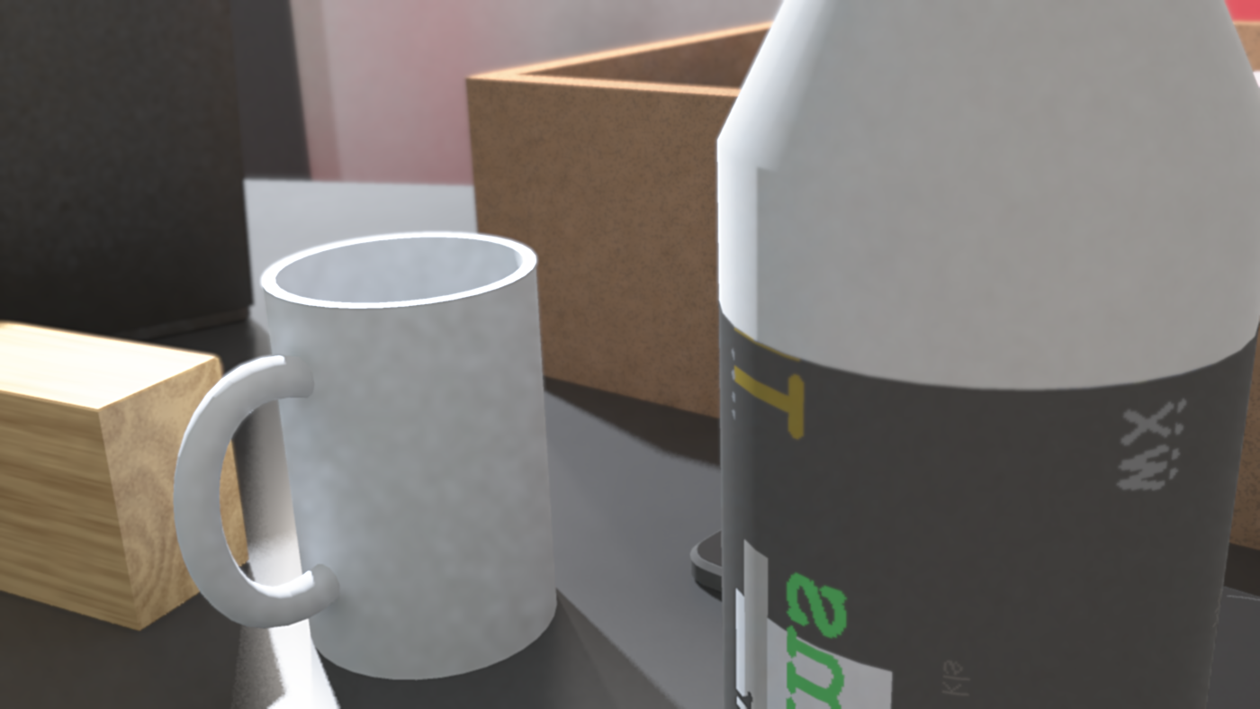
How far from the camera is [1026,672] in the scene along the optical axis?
15.2cm

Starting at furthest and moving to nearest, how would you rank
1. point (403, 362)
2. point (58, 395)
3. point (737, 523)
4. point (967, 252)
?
point (58, 395)
point (403, 362)
point (737, 523)
point (967, 252)

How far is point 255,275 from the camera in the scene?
687 mm

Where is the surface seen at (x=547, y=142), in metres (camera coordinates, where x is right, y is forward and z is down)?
(-0.032, 0.489, -0.081)

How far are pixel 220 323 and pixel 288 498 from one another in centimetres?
20.4

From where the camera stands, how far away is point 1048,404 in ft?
0.460

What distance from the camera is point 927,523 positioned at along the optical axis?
0.148 m

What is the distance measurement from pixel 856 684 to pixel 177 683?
0.222 m

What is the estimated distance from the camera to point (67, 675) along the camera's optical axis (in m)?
0.329

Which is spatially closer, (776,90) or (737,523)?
(776,90)

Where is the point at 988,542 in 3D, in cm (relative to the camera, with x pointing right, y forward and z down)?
(4.1, 14.7, 2.2)

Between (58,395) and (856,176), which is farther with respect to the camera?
(58,395)

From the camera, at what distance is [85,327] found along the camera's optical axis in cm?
56.5

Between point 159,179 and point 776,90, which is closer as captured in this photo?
point 776,90

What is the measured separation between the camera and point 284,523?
1.336ft

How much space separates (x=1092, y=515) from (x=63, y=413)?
0.900 feet

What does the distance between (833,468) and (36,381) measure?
0.270 m

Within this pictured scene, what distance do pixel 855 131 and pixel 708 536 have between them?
244mm

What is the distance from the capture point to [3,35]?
1.630ft

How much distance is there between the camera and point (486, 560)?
1.043ft

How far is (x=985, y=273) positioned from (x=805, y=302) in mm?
22

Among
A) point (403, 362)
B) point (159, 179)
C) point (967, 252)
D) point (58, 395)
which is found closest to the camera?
point (967, 252)

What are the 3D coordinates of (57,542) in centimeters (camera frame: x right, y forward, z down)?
(-15.8, 35.2, 5.2)
